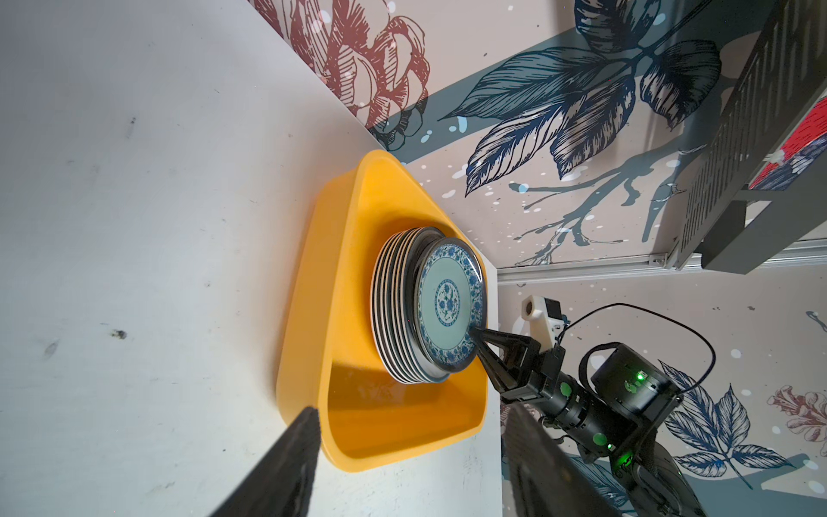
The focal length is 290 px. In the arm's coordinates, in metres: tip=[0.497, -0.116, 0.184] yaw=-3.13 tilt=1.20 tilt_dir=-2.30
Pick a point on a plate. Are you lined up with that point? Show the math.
Plate: at (449, 295)
Going straight down, the gripper lands at: (165, 387)
Gap right in the image ≈ 0.263 m
Gap up in the image ≈ 0.081 m
Image right, in the arm's axes = (cos(yaw), sin(yaw)) = (cos(-3.13), sin(-3.13)) = (-1.000, -0.012)
Image up, in the arm's axes = (-sin(yaw), cos(yaw)) = (0.012, -1.000)
Move = gap right × image right + gap up × image up = 0.263 × (-1.000, -0.012) + 0.081 × (0.012, -1.000) = (-0.262, -0.084) m
Goal = tip + move = (0.497, -0.116) + (-0.262, -0.084) = (0.235, -0.200) m
Length of the move = √((-0.262)² + (-0.084)²) = 0.275 m
Lined up (within 0.02 m)? 0.275 ≥ 0.02, so no
